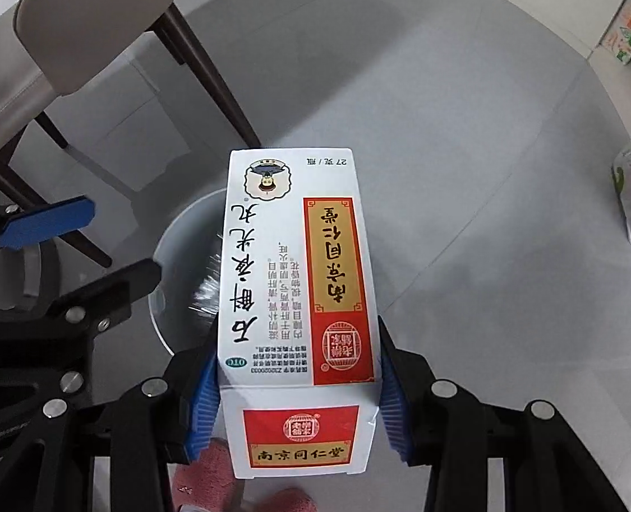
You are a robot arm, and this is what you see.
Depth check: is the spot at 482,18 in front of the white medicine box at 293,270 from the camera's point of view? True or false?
false
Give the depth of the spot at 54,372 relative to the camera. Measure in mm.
73 mm.
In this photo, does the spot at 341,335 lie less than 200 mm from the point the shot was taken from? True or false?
true
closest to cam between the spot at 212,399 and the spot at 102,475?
The spot at 212,399, by the look of it.
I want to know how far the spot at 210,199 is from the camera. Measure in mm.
It's roughly 374 mm from the lens.
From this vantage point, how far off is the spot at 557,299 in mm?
Its depth is about 588 mm.
